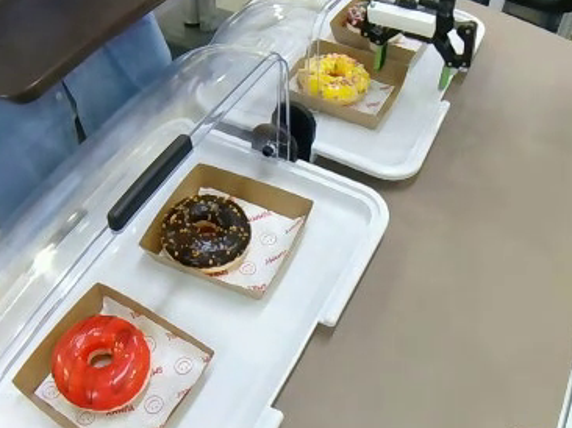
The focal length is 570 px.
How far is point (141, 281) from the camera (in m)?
0.56
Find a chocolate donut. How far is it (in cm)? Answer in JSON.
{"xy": [205, 230], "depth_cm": 57.3}
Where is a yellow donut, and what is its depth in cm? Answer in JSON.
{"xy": [338, 78], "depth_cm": 71.9}
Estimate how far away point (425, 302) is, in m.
0.58
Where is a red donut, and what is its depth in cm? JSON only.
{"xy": [102, 360], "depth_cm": 49.3}
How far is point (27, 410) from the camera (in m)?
0.47
